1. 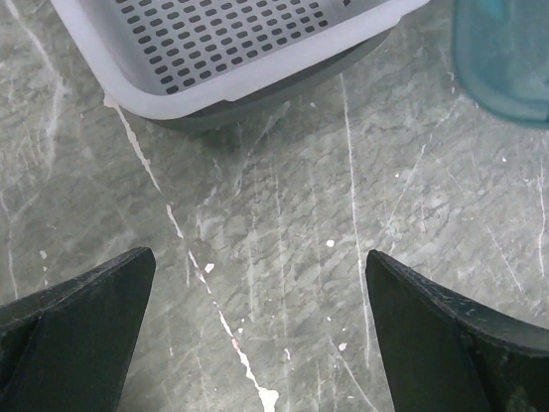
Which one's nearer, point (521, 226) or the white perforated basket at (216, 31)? Closer: the white perforated basket at (216, 31)
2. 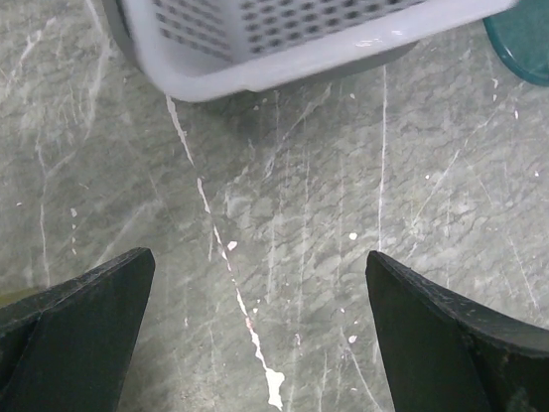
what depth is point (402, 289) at Estimated at 10.6 cm.
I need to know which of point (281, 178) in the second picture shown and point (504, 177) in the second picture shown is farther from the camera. That would be point (504, 177) in the second picture shown.
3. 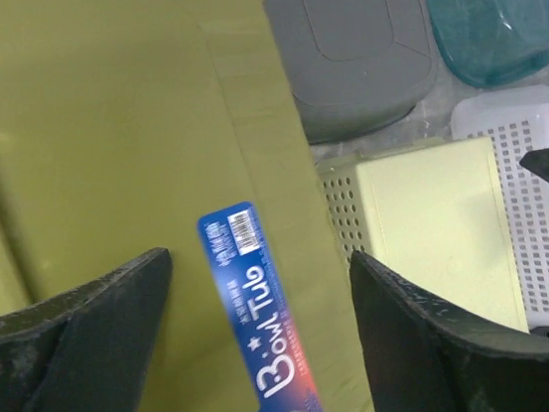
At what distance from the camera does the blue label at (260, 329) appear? It's roughly 17.1 cm from the lens.
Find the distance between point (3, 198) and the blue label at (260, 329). Around 11.1 cm, point to point.
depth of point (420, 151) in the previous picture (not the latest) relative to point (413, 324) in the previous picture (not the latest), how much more Point (420, 151) in the previous picture (not the latest) sits 28.1 cm further back.
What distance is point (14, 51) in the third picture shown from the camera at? The depth is 13.5 cm.
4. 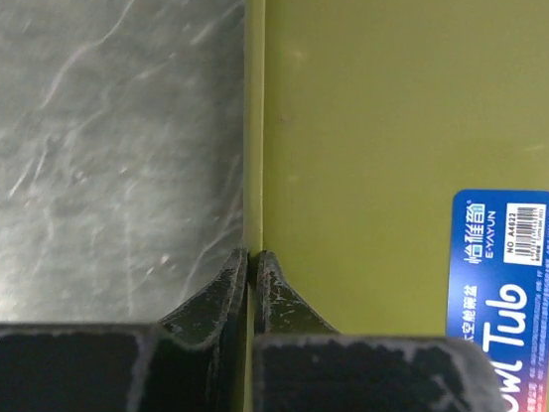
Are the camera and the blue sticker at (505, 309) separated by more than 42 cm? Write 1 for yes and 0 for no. 0
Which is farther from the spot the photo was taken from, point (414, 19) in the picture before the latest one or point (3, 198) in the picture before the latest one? Point (414, 19) in the picture before the latest one is the more distant one.
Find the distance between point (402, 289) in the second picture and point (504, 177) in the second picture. About 36.4 cm, straight-line.
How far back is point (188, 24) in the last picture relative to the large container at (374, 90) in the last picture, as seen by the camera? Looks like 8.8 cm.
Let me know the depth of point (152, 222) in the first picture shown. Looks like 32.2 cm.
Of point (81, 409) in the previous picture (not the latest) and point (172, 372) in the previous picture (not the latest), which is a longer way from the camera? It's point (172, 372) in the previous picture (not the latest).
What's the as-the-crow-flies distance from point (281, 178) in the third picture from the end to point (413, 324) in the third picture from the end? It's about 25.5 cm.
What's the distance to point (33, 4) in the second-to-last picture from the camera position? Looks like 14.0 cm.
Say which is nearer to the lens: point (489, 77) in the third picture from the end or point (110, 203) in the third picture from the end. Point (110, 203) in the third picture from the end sits closer.
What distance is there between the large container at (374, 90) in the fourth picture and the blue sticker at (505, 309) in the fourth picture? Best guess: 11.8 cm.
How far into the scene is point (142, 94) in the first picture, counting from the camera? Maybe 22.5 cm.
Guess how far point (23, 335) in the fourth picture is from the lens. Depth: 3.3 cm.
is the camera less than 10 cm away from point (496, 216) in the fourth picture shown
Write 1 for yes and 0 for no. 0
